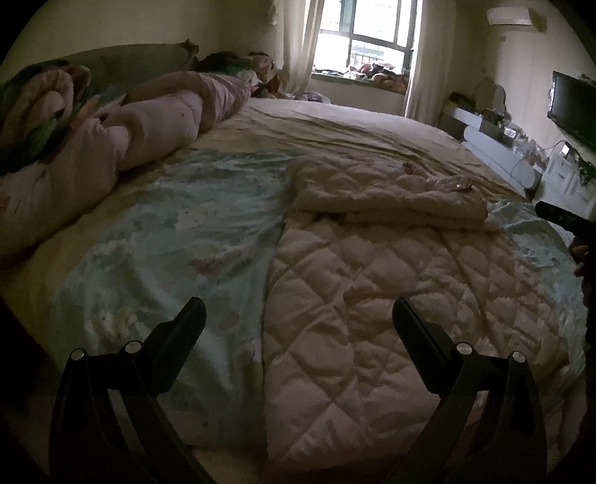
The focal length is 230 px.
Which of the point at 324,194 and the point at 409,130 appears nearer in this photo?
the point at 324,194

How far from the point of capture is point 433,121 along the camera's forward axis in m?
2.257

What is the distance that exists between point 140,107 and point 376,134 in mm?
942

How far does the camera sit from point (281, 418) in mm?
142

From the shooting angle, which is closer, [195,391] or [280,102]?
[195,391]

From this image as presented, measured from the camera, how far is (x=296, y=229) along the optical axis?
0.349 m

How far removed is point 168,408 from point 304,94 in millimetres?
2666

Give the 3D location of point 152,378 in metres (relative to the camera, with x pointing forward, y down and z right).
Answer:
(0.054, 0.047, -0.048)

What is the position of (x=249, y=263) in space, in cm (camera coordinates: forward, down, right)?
(32.4, 3.7, -6.9)

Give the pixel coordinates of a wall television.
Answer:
(571, 107)

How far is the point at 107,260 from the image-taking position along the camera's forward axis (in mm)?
293

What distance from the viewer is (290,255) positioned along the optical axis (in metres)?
0.296

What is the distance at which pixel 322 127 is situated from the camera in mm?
938

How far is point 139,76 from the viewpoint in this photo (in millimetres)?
890

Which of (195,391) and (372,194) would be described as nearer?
(195,391)

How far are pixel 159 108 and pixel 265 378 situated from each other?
0.739 meters

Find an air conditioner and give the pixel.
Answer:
(509,16)

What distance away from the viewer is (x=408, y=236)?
14.06 inches

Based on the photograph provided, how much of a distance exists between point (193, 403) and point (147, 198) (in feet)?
1.510
